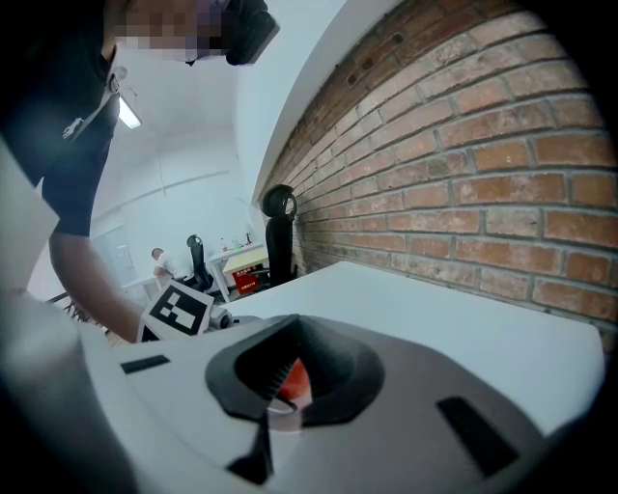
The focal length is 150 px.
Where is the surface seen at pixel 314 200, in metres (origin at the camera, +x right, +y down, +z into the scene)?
(0.043, -0.226, 0.708)

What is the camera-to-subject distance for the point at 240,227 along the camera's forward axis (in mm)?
2164

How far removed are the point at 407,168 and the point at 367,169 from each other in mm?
129

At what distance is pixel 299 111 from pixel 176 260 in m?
2.475

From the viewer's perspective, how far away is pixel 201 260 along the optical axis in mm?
1749

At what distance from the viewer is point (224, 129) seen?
1920 millimetres

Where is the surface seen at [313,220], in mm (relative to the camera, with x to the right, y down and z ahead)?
(41, -135, 779)

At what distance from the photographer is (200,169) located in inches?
72.45

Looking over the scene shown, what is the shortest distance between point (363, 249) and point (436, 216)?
0.883 ft

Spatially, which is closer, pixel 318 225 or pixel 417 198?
pixel 417 198

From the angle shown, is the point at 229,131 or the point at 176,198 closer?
the point at 176,198

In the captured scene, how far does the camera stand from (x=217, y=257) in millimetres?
1672

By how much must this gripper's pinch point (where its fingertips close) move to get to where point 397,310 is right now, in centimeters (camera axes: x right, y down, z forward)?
(19.5, 8.0, 15.1)

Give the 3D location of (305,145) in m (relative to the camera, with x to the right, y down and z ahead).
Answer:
(0.000, -0.490, 0.632)

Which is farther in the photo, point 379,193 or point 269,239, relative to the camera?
point 269,239

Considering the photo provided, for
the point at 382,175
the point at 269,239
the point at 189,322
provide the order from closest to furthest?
the point at 189,322
the point at 382,175
the point at 269,239

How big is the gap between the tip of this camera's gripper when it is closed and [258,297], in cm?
40.2

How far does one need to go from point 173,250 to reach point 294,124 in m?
2.391

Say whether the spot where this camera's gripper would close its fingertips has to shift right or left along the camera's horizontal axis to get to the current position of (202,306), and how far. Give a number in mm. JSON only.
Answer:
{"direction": "left", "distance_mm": 109}

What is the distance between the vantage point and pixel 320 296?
1.293ft

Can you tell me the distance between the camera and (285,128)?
1.886 ft

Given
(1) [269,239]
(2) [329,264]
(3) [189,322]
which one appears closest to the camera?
(3) [189,322]

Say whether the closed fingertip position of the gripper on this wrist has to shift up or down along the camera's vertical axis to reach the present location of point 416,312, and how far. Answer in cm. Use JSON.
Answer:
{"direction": "down", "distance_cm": 7.8}

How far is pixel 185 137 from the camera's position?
1682 millimetres

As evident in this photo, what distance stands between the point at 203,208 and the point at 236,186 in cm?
61.1

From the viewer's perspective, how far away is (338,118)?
404 millimetres

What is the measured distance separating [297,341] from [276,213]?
0.674m
